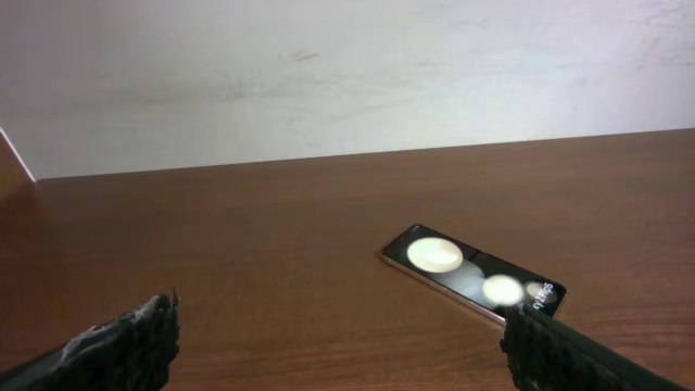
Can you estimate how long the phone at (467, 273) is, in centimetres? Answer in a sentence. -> End to end, the phone at (467, 273) spans about 16.6 centimetres.
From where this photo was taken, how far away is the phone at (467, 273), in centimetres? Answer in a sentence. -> In this image, the depth of the phone at (467, 273) is roughly 34.2 centimetres.
